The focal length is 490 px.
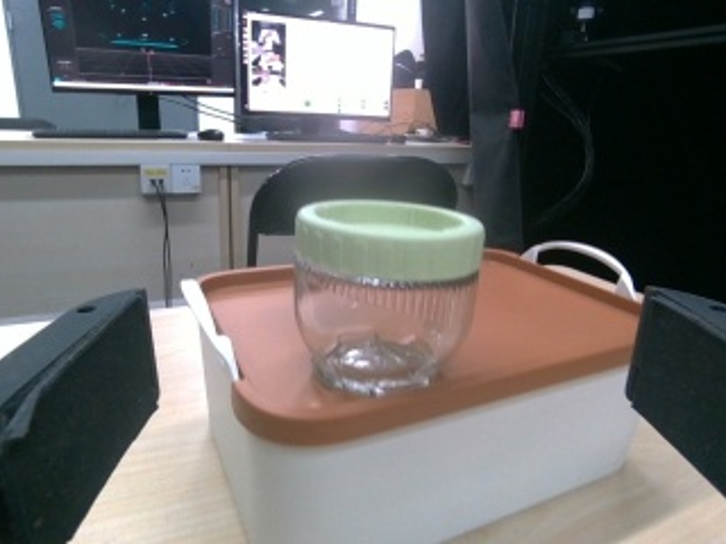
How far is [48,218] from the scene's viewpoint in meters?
1.304

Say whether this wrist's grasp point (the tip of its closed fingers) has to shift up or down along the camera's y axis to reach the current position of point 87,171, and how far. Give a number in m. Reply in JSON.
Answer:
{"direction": "up", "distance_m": 0.283}

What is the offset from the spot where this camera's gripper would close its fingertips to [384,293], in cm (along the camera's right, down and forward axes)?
(0.3, 0.0, 6.5)

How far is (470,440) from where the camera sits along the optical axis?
0.742ft

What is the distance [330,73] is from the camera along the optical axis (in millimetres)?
1801

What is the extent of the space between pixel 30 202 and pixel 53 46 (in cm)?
55.5

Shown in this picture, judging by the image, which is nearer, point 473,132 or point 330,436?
point 330,436

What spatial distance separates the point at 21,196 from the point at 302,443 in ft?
4.655

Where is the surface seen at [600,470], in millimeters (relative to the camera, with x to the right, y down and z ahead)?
(142, 120, 300)

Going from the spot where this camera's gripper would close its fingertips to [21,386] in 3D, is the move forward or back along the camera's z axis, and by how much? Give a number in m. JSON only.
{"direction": "back", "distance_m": 0.055}

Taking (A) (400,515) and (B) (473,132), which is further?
(B) (473,132)

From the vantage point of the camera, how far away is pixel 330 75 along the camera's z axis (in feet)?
5.914

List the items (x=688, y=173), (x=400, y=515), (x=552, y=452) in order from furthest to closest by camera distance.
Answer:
(x=688, y=173) → (x=552, y=452) → (x=400, y=515)

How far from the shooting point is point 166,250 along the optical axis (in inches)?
58.05

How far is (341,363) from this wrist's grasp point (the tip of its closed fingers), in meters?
0.090

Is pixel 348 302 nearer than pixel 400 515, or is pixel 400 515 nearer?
pixel 348 302

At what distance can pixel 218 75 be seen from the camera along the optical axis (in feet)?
5.624

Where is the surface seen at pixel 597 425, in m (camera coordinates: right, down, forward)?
(0.130, 0.085, 0.278)

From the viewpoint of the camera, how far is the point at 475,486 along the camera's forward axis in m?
0.242

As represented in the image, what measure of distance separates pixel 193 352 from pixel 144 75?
150.5 cm

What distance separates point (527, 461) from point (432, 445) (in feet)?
0.238

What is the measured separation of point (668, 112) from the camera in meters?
1.302

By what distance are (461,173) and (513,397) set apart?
1.703 meters

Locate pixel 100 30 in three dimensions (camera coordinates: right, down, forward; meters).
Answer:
(-0.830, -0.765, 1.514)

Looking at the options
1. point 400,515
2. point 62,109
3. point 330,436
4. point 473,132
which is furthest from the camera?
point 62,109

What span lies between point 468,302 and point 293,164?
0.749 meters

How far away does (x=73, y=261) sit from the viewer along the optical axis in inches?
53.83
